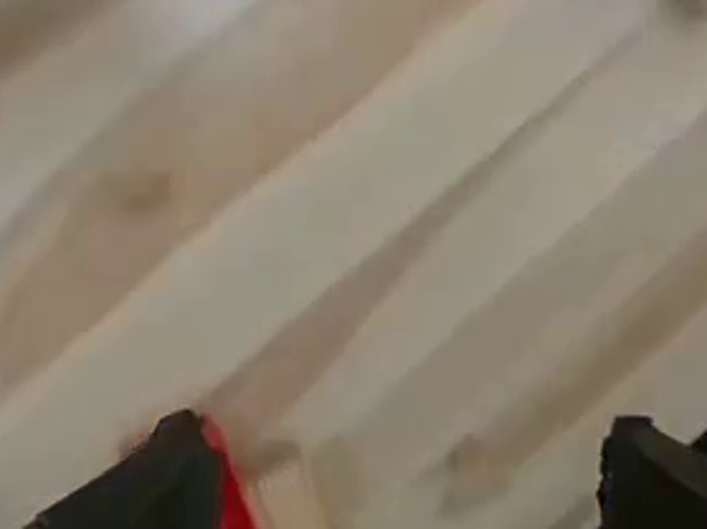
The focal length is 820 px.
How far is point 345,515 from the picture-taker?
0.31m

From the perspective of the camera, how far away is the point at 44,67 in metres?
0.22

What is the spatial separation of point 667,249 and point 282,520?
18.3cm

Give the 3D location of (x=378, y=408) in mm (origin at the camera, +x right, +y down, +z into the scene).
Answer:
(9, 53, 298)

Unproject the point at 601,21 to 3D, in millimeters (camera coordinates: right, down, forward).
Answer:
(82, -81, 279)

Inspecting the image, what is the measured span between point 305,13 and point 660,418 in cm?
23.9

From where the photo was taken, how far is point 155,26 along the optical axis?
224 millimetres

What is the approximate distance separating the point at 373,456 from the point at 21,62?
0.18m

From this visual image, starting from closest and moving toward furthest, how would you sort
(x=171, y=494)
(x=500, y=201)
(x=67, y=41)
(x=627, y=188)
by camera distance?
1. (x=171, y=494)
2. (x=67, y=41)
3. (x=500, y=201)
4. (x=627, y=188)

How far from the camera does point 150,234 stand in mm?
243

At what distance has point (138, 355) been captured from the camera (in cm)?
25.4

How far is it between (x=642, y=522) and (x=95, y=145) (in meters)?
0.18

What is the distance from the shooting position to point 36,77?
0.22 m

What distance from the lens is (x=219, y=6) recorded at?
0.749 ft

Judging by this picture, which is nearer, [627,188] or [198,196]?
[198,196]

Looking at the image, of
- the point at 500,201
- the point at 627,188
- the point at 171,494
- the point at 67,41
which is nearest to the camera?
the point at 171,494

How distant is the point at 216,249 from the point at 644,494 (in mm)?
181

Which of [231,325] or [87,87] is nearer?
[87,87]

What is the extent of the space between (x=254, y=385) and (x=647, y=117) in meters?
0.17

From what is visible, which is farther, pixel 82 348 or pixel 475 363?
pixel 475 363

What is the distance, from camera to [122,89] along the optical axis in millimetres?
226

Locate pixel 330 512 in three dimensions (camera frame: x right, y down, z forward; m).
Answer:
(-0.009, 0.094, 0.306)

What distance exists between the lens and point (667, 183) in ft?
1.03
